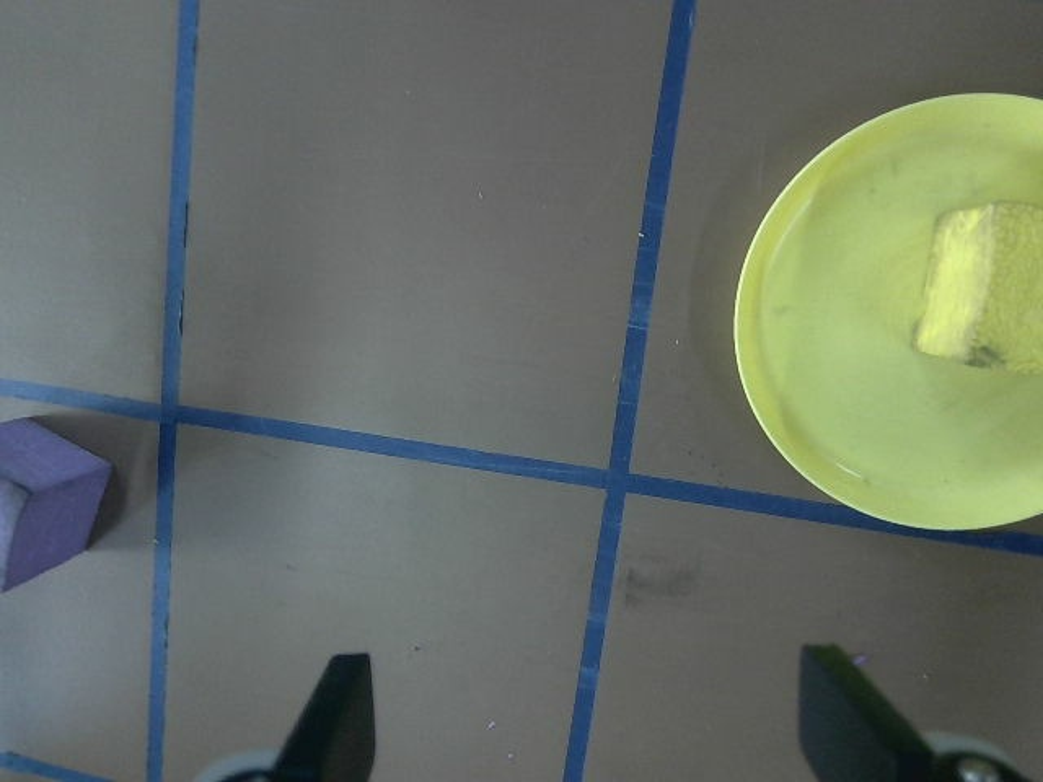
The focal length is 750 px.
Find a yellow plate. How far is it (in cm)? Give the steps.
Position in the image: (815, 328)
Edge pixels: (888, 113), (888, 520)
Span in the image = 520 − 113 = 407 px
True span ≈ 17.6 cm
Depth = focal length × true span / span in the image = 750 × 17.6 / 407 = 32.4 cm
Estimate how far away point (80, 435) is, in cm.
38.9
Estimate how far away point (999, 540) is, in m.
0.349
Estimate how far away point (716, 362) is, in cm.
34.8
